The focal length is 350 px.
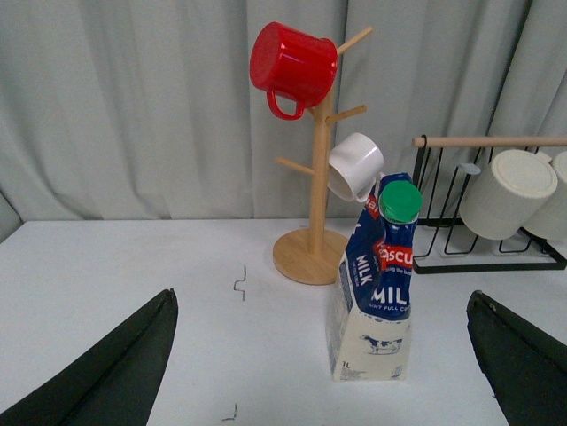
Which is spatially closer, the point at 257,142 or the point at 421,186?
the point at 257,142

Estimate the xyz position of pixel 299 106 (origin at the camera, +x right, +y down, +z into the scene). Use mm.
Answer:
(18, -118, 373)

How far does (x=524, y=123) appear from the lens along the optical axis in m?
0.509

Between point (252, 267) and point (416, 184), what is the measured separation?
0.263 m

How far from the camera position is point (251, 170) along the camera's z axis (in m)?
0.550

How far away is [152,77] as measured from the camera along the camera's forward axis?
1.489ft

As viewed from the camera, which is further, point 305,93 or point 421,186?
point 421,186

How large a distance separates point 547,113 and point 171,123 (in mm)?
538

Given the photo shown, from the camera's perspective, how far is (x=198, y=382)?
1.161 ft

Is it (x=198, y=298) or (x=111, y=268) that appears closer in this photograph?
(x=198, y=298)

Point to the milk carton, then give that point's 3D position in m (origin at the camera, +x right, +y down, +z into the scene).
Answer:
(374,294), at (0.071, 0.059, 0.274)

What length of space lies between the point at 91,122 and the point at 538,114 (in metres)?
0.633

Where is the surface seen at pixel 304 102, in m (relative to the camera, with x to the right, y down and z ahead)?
(0.022, -0.122, 0.372)

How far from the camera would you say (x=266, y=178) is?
0.553 meters

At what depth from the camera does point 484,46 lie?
45.0 cm

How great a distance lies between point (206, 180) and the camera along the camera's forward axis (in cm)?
55.7

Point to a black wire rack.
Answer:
[443,234]

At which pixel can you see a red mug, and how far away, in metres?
(292, 60), 0.333 metres

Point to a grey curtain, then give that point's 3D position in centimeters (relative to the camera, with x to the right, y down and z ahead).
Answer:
(134, 106), at (-20.8, -15.6, 49.2)

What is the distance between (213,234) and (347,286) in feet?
1.034

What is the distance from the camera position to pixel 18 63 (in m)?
0.450

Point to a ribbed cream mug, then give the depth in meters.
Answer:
[509, 182], 0.402 meters

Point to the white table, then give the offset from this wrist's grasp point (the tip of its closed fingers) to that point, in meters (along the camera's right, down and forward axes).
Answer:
[134, 267], offset (-0.226, 0.050, 0.412)
